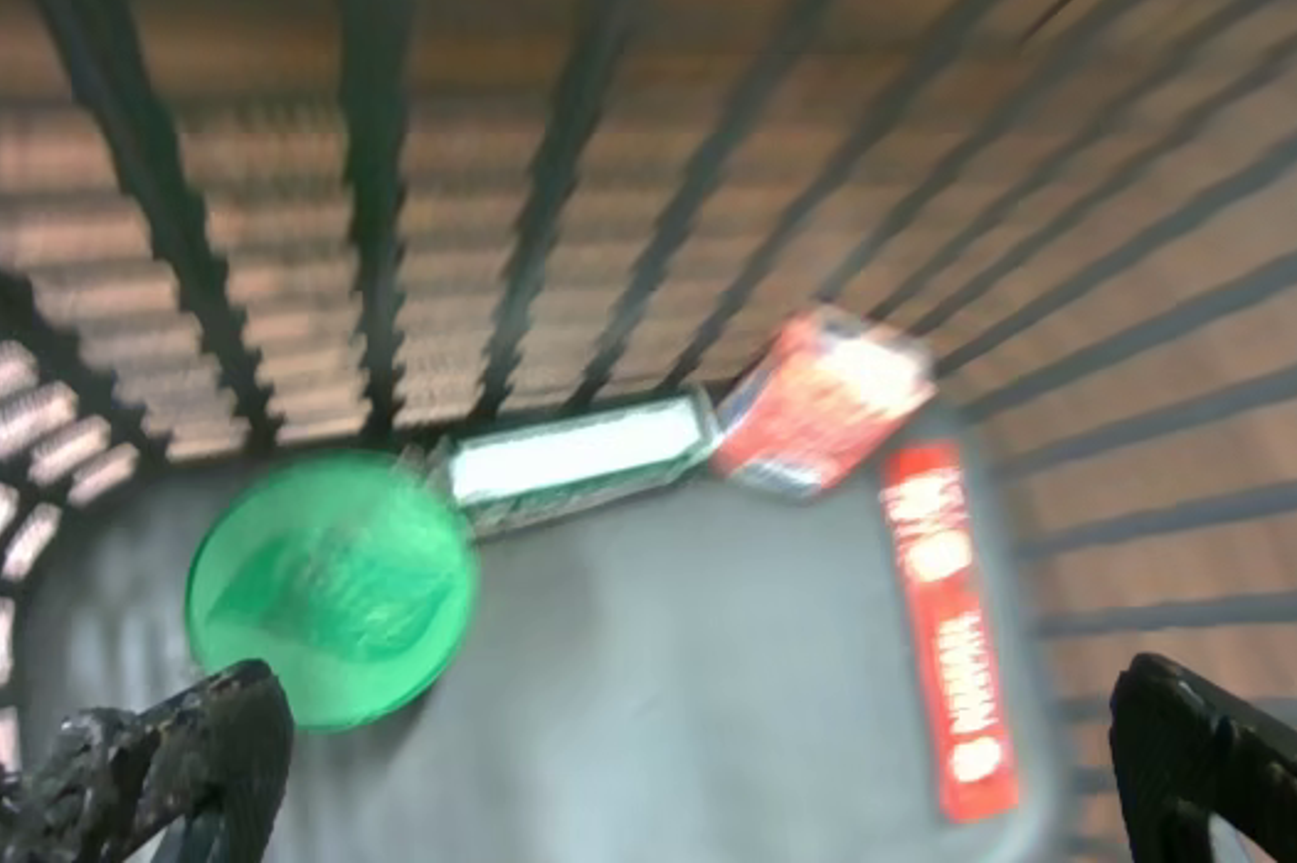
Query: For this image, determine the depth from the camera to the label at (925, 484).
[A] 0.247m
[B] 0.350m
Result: B
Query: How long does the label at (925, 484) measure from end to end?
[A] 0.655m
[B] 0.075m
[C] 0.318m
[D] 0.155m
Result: D
